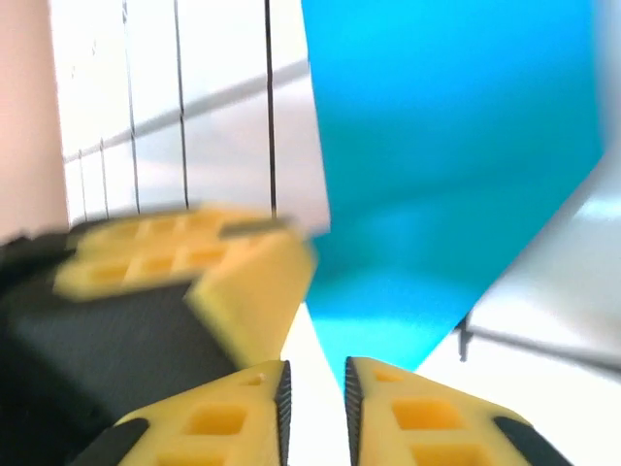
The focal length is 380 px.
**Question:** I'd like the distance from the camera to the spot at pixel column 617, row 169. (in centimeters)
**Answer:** around 9.1 cm

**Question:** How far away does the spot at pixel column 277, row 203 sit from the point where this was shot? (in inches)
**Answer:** around 7.5 in

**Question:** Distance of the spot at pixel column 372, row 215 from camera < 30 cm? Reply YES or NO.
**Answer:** YES

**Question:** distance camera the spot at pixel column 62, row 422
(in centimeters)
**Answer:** around 9.1 cm

